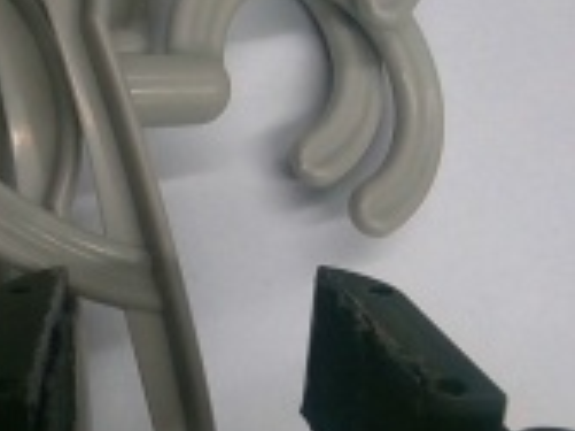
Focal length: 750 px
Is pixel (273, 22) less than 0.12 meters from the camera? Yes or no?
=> no
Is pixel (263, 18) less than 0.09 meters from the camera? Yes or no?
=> no
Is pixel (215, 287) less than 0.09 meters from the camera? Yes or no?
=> no
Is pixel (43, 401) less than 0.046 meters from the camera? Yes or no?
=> no
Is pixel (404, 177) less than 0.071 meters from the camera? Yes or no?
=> no
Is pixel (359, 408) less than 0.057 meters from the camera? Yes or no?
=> no
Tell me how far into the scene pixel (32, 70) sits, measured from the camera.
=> 0.106 meters
